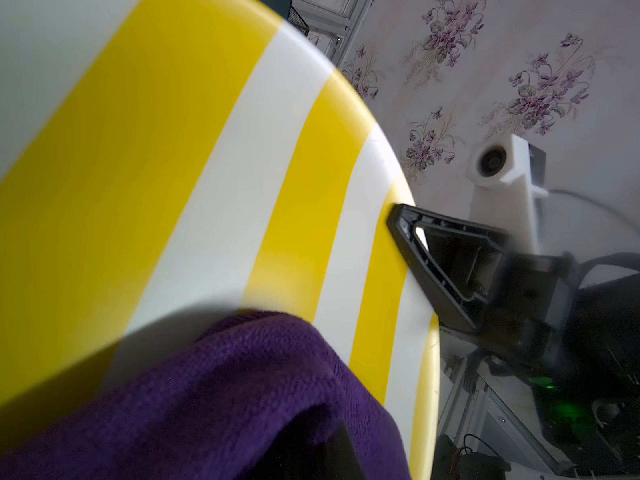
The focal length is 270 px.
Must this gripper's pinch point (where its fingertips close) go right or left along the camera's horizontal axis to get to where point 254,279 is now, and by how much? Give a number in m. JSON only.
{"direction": "left", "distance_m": 0.020}

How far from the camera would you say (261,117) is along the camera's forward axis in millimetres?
100

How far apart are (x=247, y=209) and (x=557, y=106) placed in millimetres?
634

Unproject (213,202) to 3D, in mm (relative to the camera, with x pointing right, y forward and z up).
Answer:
(-35, 86, 12)

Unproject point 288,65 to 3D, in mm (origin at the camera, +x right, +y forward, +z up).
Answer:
(-13, 108, 67)

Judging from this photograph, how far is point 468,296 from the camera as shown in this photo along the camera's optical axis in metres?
0.164

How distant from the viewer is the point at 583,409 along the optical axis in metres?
0.211

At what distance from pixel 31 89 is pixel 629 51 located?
0.694 m

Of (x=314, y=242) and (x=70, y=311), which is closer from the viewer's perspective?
(x=70, y=311)

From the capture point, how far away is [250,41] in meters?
0.096

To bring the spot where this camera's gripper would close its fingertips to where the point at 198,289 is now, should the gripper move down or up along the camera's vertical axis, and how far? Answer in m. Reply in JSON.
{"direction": "up", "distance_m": 0.035}

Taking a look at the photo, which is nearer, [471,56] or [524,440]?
[471,56]

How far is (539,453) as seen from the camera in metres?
0.668

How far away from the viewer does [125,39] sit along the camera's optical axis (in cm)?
7.1

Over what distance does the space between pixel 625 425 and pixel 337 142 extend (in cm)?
27.3

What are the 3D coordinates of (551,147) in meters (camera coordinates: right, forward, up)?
(0.427, 0.512, 0.161)

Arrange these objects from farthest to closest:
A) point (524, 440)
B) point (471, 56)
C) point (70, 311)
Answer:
point (524, 440), point (471, 56), point (70, 311)

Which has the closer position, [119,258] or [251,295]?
[119,258]

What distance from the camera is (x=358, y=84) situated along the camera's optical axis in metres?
0.690

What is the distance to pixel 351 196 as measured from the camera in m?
0.133

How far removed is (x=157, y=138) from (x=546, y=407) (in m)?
0.312

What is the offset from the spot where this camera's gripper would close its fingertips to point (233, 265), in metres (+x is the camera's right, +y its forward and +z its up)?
(-0.025, -0.007, 0.041)

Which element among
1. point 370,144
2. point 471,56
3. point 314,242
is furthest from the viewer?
point 471,56

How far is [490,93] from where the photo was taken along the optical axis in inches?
21.27

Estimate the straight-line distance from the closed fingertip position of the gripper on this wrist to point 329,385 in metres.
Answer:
0.031

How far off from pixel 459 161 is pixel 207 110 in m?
0.640

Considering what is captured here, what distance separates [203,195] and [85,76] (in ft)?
0.126
